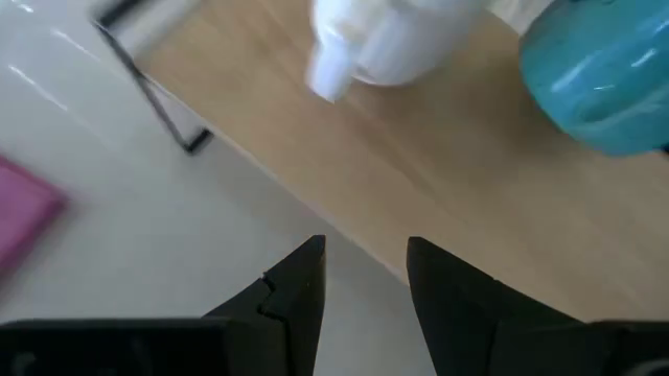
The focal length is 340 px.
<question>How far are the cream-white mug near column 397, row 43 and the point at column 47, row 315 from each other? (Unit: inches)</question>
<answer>About 13.2in</answer>
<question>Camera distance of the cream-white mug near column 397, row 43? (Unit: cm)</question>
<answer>About 15.7cm</answer>
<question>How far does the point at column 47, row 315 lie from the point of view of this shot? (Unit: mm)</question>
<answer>About 274mm</answer>
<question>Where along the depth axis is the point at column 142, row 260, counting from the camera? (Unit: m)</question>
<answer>About 0.297m</answer>
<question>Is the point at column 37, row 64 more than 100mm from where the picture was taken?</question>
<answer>Yep</answer>
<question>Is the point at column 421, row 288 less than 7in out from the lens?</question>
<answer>Yep</answer>
